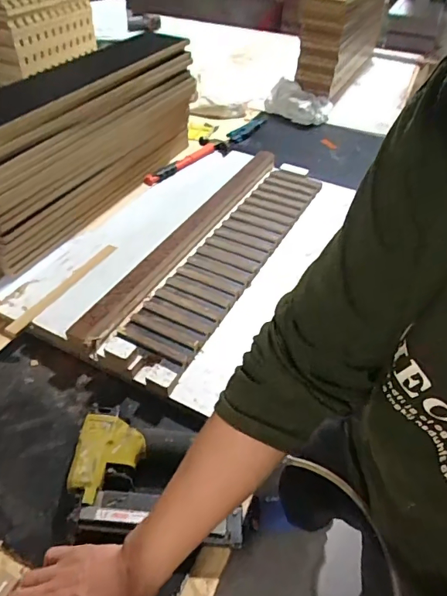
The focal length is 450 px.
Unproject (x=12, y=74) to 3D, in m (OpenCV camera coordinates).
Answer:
(-0.584, -0.619, 1.250)

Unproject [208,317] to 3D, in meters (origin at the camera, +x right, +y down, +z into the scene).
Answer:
(-0.022, 0.029, 0.672)

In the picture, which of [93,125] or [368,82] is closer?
[93,125]

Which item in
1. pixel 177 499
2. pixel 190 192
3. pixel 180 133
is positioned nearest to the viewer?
pixel 177 499

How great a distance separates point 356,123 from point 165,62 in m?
0.71

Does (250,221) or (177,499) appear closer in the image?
(177,499)

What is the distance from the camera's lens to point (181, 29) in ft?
6.68

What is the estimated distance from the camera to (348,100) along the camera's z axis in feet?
4.48

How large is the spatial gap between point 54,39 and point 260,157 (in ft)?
2.45

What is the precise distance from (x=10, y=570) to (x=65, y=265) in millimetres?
446

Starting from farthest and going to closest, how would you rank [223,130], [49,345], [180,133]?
1. [223,130]
2. [180,133]
3. [49,345]

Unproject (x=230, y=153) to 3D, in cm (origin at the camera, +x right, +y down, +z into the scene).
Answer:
(1.6, -34.1, 106.7)

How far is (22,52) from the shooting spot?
1211 millimetres

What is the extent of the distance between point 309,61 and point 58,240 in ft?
2.95

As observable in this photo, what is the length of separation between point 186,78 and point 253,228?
0.43m

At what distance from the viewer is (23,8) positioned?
114.8 cm

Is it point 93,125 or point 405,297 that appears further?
point 93,125

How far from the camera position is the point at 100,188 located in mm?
897

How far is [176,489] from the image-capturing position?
1.245ft

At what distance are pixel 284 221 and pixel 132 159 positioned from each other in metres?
0.35

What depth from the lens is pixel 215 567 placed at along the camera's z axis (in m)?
0.46

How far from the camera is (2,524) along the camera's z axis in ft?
1.58

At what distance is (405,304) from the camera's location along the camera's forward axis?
0.943 feet
